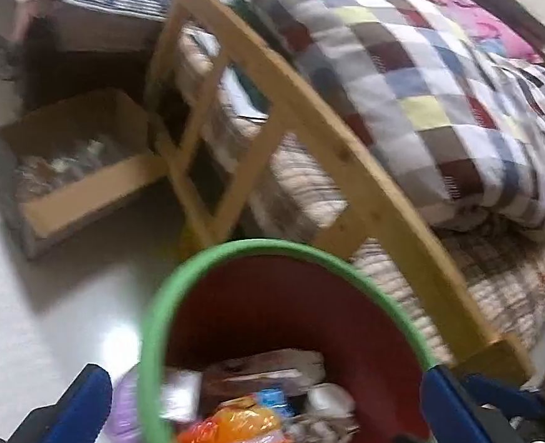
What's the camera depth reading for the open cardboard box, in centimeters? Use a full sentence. As far as I can tell, the open cardboard box is 70.2cm from the camera.
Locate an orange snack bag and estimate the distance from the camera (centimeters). 233,437, 26.1cm
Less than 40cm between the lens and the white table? I can't tell, because I don't see any white table.
